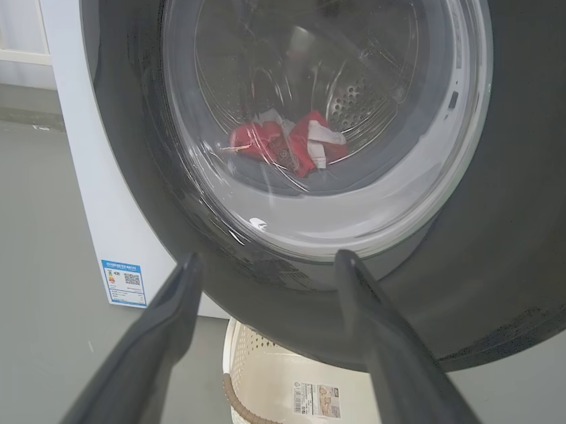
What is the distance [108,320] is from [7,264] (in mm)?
288

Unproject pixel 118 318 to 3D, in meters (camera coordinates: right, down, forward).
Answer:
(-0.312, 0.202, 0.606)

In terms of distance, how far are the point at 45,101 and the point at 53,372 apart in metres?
0.964

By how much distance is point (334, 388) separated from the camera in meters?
0.553

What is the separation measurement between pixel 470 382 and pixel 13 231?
1.037 m

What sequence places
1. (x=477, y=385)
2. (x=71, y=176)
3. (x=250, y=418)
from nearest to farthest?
(x=250, y=418), (x=477, y=385), (x=71, y=176)

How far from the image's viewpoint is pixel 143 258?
1.784ft

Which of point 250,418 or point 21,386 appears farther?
point 21,386

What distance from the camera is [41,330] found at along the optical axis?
1.842ft

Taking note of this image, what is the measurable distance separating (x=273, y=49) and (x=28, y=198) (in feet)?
2.672

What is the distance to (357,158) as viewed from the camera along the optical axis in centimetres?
48.4

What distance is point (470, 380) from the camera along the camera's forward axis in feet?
1.993

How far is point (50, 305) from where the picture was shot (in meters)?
0.605

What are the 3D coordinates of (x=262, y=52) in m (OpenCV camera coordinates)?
(-0.028, -0.215, 0.433)

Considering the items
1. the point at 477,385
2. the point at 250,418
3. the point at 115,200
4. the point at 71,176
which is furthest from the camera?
the point at 71,176

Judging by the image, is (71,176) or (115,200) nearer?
(115,200)

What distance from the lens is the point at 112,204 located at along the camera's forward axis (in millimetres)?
482

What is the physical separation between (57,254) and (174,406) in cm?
44.9

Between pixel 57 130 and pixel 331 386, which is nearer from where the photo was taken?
pixel 331 386

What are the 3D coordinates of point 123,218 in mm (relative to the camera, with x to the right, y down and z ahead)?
(-247, 10, 496)

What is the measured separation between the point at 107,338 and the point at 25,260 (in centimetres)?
29.9

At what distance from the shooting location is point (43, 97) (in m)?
1.084

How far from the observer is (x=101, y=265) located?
21.95 inches
